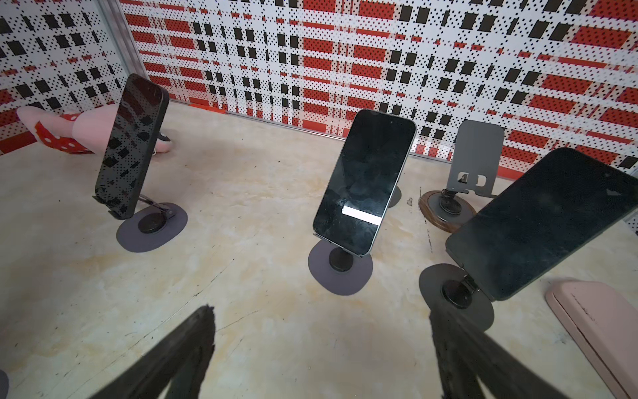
Input: With pixel x increasing to the right, is the image centre's x minus the pink case at (579, 306)'s x-coordinate negative or positive?
Output: Negative.
Input: If an object sitting exactly at the photo's centre swapped places with the pink case at (579, 306), which way would the pink case at (579, 306) move, left or right?
Output: Left.
Input: Swiping the black phone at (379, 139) toward the gripper: left or right, from the camera's view?
Output: Left.
